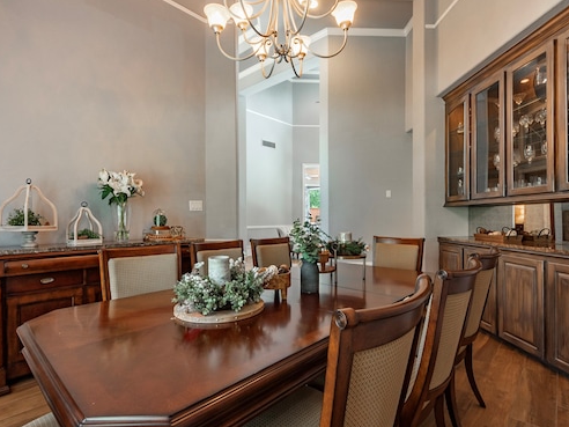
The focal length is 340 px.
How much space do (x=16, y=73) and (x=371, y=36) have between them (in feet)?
15.0

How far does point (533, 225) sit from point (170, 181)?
360 cm

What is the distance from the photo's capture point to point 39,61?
2.69m

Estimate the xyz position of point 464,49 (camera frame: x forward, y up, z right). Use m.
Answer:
(3.44, 1.65, 1.81)

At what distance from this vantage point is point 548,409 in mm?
1903

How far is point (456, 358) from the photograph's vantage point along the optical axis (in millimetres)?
1524

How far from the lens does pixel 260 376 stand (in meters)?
0.81

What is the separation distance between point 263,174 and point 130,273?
6388 mm

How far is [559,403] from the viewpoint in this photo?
196 cm

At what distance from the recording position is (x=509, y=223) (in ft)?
11.2

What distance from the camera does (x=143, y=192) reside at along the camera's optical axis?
10.7ft

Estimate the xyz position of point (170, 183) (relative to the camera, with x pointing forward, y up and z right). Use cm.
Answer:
(353, 31, -120)

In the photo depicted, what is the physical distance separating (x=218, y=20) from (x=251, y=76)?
4.50 metres

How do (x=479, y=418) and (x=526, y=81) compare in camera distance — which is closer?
(x=479, y=418)

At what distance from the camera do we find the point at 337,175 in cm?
525

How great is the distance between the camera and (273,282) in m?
1.43

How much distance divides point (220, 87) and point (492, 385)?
3.77 metres

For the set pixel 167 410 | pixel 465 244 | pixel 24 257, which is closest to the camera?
pixel 167 410

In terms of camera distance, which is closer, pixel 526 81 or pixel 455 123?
pixel 526 81

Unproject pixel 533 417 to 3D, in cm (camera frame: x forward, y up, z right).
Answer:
(183, -112, 136)

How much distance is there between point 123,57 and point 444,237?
12.2 feet

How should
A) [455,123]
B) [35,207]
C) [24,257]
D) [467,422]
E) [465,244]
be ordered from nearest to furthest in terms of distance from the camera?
[467,422]
[24,257]
[35,207]
[465,244]
[455,123]
